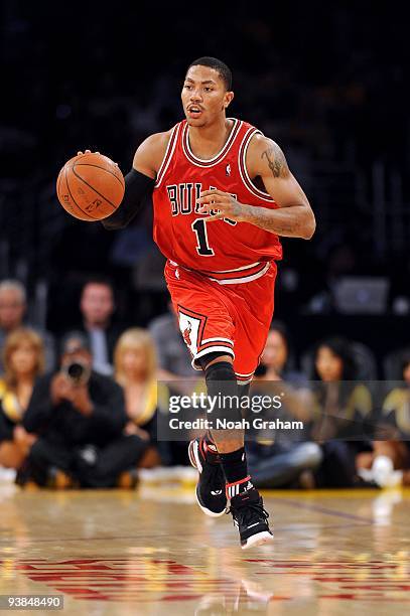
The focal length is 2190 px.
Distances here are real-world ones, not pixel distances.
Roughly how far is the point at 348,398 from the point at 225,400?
843cm

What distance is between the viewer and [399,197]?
89.1ft

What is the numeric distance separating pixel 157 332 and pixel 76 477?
2512mm

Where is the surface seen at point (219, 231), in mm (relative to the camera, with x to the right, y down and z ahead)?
(69, -376, 10687)

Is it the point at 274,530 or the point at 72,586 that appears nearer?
the point at 72,586

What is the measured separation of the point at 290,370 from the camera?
64.0ft

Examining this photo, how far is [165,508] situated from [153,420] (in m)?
4.25

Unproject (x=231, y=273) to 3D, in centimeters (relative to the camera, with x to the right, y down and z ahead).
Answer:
(13, -17, 1091)

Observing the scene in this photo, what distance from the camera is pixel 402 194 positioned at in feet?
91.3

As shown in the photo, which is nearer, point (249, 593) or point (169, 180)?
point (249, 593)

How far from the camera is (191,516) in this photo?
1340 centimetres

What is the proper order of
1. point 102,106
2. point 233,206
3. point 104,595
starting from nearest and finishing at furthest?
point 104,595
point 233,206
point 102,106

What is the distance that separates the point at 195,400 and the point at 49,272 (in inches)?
307

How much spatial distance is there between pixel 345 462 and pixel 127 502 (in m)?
3.30

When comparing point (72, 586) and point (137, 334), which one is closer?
point (72, 586)

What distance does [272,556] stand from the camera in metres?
9.78

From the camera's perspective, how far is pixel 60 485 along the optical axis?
17.3 meters

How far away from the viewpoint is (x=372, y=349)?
794 inches

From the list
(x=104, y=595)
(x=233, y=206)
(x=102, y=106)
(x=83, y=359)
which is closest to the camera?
(x=104, y=595)

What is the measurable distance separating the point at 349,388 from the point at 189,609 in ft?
36.8

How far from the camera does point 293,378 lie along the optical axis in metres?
18.5

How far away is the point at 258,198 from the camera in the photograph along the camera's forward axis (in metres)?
10.7

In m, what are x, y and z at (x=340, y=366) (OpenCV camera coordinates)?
(1.12, 0.49, 18.12)
